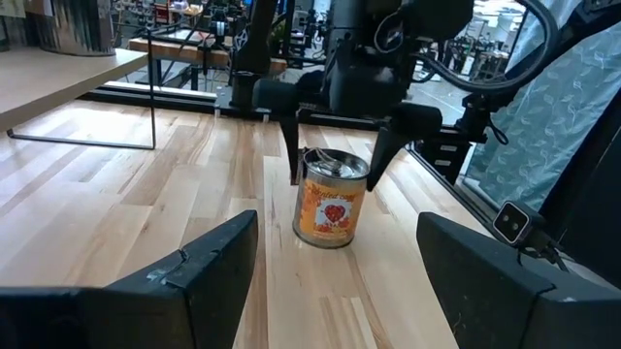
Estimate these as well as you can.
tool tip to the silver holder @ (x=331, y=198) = 8.8 in
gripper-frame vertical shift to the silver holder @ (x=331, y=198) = 3.1 in down
